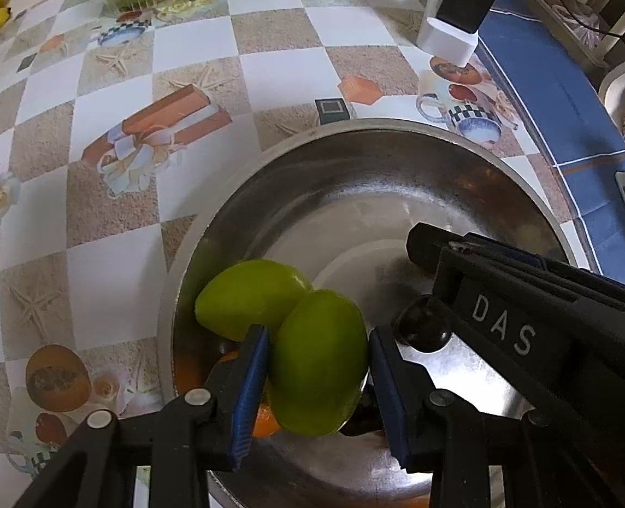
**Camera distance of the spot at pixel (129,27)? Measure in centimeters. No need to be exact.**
The spot at pixel (129,27) appears at a camera distance of 22 cm.

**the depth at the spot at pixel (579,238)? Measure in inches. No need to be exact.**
In this image, the depth of the spot at pixel (579,238) is roughly 8 in.

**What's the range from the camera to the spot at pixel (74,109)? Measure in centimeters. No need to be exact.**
In camera coordinates, the spot at pixel (74,109) has a depth of 19 cm.

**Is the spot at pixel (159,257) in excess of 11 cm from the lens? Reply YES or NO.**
YES.

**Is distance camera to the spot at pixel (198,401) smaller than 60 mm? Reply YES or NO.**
NO.

